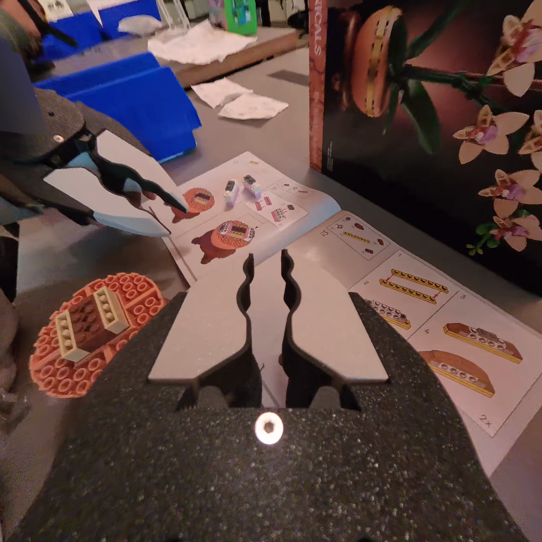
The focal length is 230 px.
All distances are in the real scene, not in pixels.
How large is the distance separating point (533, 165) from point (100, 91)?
1.369 feet

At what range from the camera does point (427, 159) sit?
17.7cm

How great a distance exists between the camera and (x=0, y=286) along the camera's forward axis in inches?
11.76

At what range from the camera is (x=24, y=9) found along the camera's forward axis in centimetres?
50.3

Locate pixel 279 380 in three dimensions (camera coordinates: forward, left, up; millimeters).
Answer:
(160, -6, -77)

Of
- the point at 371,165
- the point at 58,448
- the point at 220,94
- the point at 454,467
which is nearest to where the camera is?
the point at 454,467

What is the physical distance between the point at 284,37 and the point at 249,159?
0.557 meters

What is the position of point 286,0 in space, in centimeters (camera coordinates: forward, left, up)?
(268.5, -18.8, 319.1)

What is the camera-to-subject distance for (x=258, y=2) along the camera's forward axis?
209.4 centimetres

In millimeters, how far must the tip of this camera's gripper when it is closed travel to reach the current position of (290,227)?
101

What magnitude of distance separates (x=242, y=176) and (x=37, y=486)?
33.7cm

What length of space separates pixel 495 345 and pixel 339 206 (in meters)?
0.173

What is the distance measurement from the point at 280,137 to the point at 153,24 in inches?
45.33

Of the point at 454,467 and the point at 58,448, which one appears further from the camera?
the point at 58,448

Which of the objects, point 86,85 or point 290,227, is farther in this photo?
point 86,85

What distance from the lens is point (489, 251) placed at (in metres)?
0.177

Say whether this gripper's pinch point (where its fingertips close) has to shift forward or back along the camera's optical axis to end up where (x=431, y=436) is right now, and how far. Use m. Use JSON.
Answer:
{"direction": "back", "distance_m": 0.092}

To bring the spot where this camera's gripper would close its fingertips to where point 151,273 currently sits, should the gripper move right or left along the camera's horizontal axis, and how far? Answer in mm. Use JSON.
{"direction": "left", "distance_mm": 123}

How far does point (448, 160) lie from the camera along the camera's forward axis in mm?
167

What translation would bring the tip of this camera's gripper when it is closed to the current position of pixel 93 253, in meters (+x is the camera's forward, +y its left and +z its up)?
(0.124, 0.208, 0.011)

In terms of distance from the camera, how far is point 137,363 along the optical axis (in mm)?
66

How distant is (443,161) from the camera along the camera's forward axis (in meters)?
0.170

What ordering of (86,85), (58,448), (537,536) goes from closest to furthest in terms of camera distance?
(537,536) → (58,448) → (86,85)

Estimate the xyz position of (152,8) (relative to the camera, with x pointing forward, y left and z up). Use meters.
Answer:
(1.100, 0.573, 1.270)

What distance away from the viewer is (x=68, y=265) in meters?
0.261

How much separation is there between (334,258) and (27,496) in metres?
0.271

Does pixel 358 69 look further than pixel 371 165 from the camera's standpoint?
No
